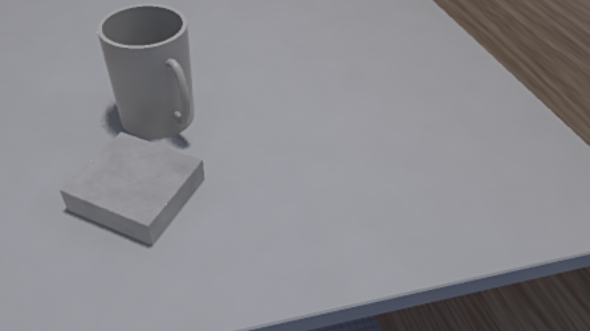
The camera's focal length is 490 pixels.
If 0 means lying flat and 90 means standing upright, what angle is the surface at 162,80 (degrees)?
89
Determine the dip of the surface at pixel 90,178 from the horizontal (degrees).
0
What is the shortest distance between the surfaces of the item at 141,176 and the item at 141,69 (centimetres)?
2.8
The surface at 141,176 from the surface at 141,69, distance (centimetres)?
11.8
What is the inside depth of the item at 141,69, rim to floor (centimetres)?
12.3
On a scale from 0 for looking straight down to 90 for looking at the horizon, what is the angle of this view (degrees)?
47
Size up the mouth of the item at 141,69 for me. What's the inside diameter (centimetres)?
8.9
